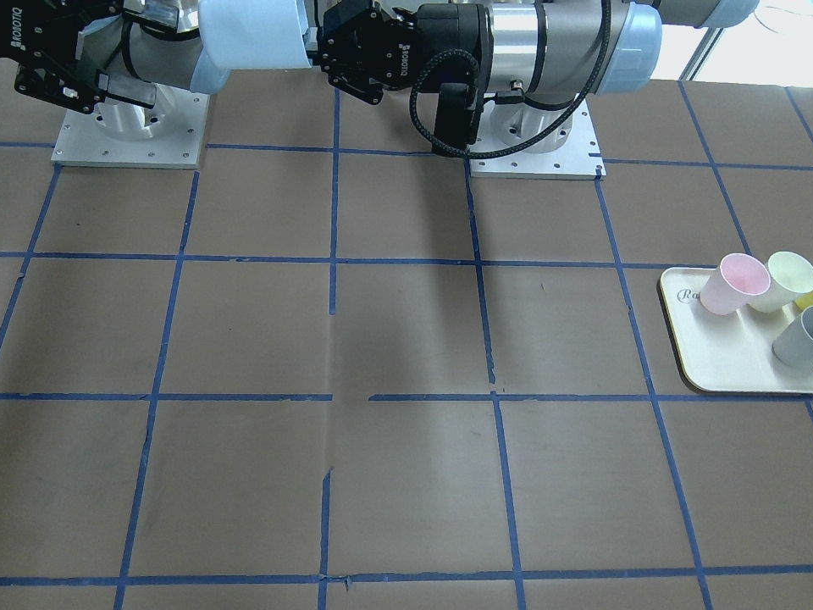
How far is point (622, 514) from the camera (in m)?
0.789
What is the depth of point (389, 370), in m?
0.876
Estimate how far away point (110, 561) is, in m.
0.730
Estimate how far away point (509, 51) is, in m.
0.505
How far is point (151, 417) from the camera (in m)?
0.824
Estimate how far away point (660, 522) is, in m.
0.787
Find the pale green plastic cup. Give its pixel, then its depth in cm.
(791, 274), 93.1 cm
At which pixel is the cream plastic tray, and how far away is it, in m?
(735, 352), 0.914 m
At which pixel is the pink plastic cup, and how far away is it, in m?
(738, 277), 0.936 m
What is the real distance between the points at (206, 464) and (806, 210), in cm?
112.4
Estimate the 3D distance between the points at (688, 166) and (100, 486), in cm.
112.2
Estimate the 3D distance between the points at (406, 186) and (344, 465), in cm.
50.7
